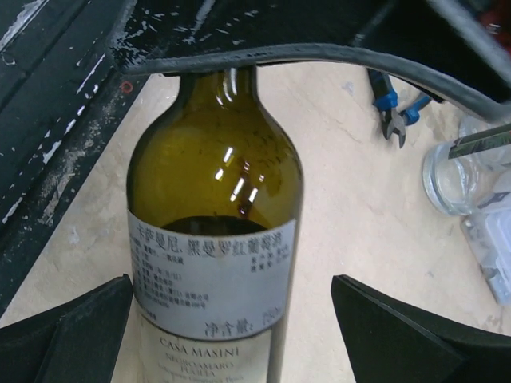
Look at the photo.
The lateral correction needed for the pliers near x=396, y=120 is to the right.
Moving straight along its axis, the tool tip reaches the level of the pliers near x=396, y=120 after 25.4 cm.
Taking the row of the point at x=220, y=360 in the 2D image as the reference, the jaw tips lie above it.
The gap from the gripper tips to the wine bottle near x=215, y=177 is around 5.2 cm.
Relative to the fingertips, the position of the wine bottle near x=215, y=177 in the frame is higher.
